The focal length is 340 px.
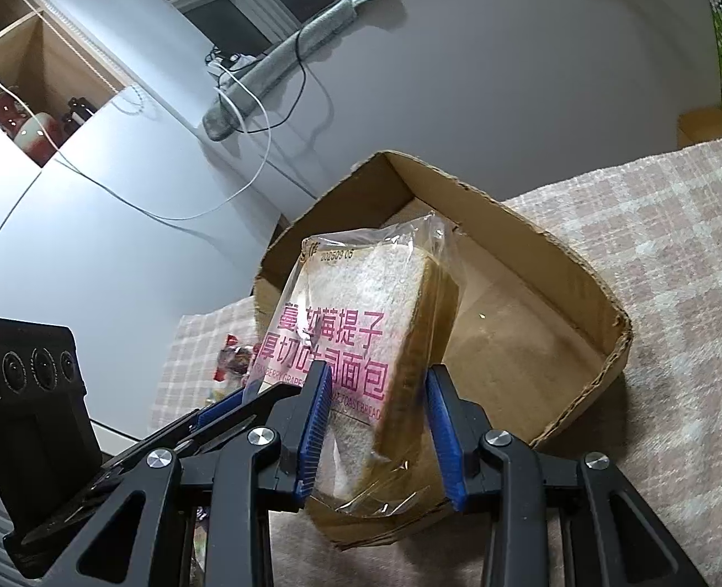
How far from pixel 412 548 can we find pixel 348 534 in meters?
0.059

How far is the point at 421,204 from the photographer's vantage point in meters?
0.305

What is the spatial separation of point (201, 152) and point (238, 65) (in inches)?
9.17

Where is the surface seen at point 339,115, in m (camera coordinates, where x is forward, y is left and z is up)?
(0.595, 0.043, 0.344)

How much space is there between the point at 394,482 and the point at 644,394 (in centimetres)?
13.5

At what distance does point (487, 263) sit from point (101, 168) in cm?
65.8

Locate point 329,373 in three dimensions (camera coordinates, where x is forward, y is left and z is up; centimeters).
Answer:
(11.9, 1.1, -2.8)

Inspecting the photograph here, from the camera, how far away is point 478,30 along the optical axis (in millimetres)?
403

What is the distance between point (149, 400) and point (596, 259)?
63.2 centimetres

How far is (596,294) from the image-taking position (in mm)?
122

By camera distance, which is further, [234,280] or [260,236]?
[260,236]

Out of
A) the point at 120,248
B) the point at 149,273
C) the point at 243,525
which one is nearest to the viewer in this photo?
the point at 243,525

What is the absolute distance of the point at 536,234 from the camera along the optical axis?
0.487 feet

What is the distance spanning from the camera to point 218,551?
4.4 cm

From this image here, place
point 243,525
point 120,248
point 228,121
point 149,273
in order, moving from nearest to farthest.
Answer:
1. point 243,525
2. point 120,248
3. point 149,273
4. point 228,121

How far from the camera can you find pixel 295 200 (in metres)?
0.807

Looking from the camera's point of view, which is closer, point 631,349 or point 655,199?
point 631,349

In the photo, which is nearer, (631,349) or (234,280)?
(631,349)

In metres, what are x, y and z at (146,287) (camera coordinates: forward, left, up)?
(0.527, 0.387, 0.009)

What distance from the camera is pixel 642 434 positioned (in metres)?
0.116

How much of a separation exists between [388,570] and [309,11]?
1.529 meters

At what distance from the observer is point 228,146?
0.685 metres

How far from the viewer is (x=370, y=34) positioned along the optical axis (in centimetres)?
44.8
